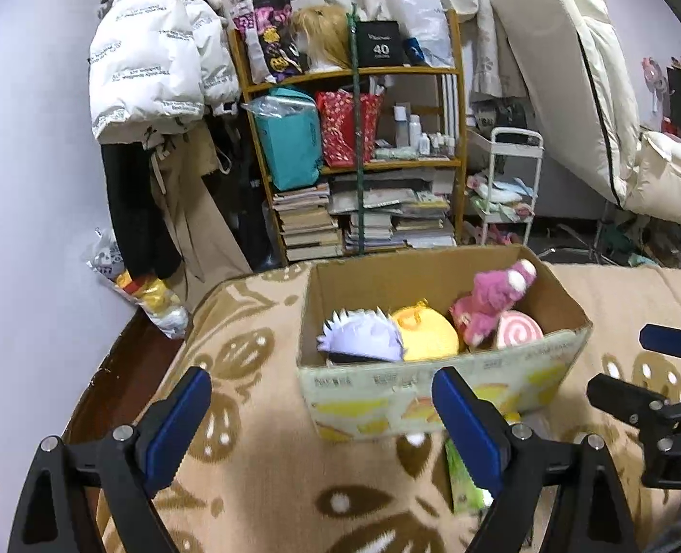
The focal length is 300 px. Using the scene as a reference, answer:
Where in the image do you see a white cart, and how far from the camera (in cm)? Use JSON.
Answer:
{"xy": [508, 187], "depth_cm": 86.1}

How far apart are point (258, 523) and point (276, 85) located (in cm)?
100.0

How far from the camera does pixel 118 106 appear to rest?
40.0 centimetres

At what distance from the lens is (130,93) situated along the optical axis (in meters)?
0.406

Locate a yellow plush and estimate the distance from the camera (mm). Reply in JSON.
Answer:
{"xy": [425, 333], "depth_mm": 291}

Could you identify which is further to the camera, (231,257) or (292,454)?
(231,257)

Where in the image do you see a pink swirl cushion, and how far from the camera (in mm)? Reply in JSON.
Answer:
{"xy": [519, 329], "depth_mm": 259}

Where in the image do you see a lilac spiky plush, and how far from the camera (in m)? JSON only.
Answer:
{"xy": [361, 336], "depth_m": 0.259}

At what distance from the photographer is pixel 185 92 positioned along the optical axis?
1.660 ft

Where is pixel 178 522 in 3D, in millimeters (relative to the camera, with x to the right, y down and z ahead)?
(-155, 241, 181)

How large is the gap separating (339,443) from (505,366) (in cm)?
16.4

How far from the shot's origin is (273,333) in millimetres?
388

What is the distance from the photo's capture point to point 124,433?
5.8cm

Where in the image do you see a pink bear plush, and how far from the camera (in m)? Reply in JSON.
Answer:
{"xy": [494, 297], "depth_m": 0.253}

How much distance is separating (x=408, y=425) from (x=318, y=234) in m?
0.884

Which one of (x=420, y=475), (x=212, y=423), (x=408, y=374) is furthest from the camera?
(x=212, y=423)

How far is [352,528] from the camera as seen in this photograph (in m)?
0.179

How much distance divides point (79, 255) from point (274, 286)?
2.620 feet

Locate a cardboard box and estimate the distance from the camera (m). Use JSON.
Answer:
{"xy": [412, 393], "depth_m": 0.200}

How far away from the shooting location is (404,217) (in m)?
1.059

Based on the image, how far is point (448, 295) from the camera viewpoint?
12.63 inches

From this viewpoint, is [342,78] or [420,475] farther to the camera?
[342,78]

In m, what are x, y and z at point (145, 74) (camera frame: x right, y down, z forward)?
(-0.411, -0.447, 0.424)
